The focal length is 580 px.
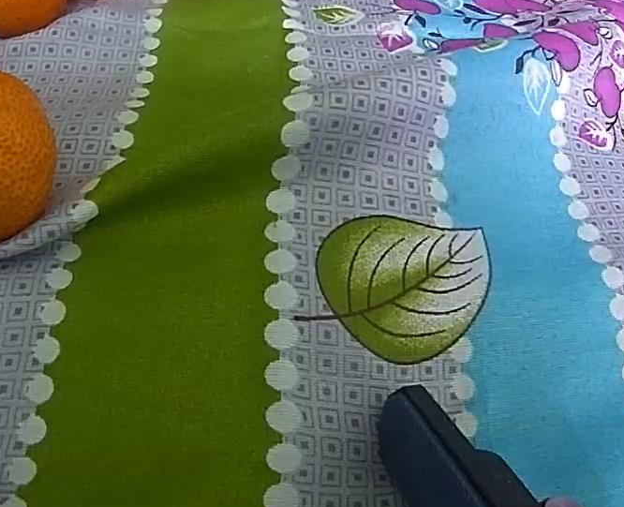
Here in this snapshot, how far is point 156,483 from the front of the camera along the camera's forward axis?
0.304 feet

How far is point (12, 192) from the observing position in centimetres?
10.6

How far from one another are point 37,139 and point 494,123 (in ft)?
0.40

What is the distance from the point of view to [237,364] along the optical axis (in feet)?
0.36

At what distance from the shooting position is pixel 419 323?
0.12m

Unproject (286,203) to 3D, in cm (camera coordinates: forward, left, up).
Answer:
(13.7, 0.6, 1.2)

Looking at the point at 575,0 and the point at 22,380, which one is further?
the point at 575,0

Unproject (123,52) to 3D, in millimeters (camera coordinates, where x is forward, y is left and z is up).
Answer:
(168, 58, 65)

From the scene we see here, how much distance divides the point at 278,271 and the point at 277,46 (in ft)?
0.29

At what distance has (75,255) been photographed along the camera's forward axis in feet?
0.39

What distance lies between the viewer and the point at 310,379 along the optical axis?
112 mm

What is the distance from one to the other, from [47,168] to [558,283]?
4.97 inches

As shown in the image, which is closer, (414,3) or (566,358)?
(566,358)

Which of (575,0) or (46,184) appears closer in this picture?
(46,184)

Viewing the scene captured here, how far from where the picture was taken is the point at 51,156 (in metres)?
0.11

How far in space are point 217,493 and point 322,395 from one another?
1.09 inches

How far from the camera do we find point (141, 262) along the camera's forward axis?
0.12 metres

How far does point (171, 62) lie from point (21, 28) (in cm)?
5.5

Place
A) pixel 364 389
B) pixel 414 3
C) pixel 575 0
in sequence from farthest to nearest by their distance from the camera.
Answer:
pixel 575 0, pixel 414 3, pixel 364 389

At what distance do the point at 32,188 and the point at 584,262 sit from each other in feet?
0.46

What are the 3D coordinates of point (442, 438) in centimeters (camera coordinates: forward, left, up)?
(9.1, -2.3, -3.0)

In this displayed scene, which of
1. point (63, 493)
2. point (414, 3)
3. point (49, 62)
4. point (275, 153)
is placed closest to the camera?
point (63, 493)

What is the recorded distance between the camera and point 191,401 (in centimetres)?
10.4
